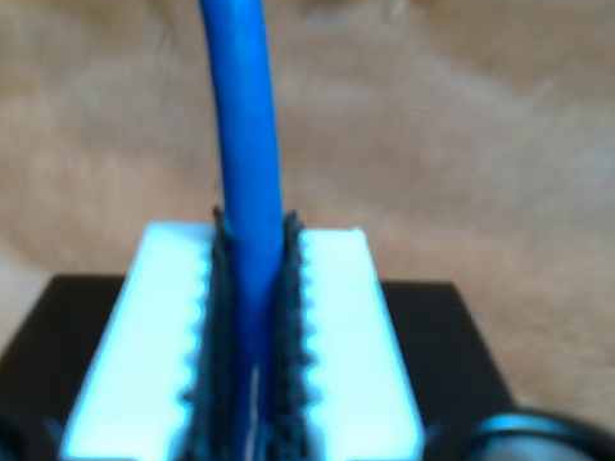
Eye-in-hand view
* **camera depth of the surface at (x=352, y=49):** 248 mm.
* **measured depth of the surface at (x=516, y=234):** 274 mm.
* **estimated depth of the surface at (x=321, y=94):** 255 mm.
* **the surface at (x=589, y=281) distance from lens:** 282 mm.
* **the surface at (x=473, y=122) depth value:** 258 mm.
